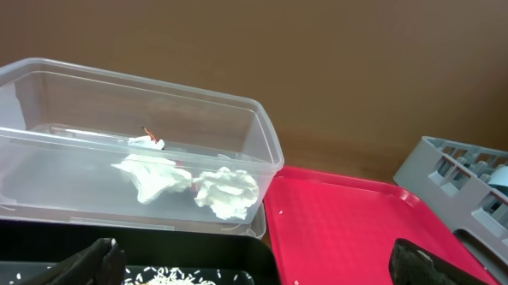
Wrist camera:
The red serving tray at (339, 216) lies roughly 337 millimeters from the fingertips.
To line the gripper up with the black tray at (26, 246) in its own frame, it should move 194 millimeters to the left and 99 millimeters down.
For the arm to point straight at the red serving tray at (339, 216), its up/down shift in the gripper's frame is 187 millimeters down.
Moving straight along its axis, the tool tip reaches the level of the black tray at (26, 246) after 102 millimeters.
